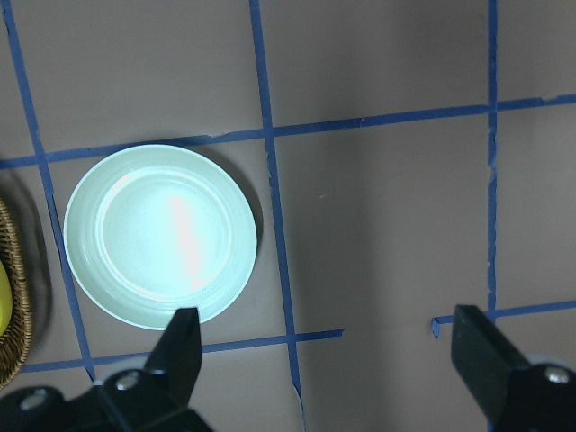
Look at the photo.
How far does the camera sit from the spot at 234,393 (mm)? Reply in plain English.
The spot at 234,393 sits 506 millimeters from the camera.
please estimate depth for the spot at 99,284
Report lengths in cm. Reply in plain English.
Relative to the camera, the spot at 99,284 sits at a depth of 45.3 centimeters.
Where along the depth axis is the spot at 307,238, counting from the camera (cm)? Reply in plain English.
The spot at 307,238 sits 46.8 centimeters from the camera.
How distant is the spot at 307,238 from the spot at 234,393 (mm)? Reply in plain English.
The actual distance between the spot at 234,393 and the spot at 307,238 is close to 211 millimeters.
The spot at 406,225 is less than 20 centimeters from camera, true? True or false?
False
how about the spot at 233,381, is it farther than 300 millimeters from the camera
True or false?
True
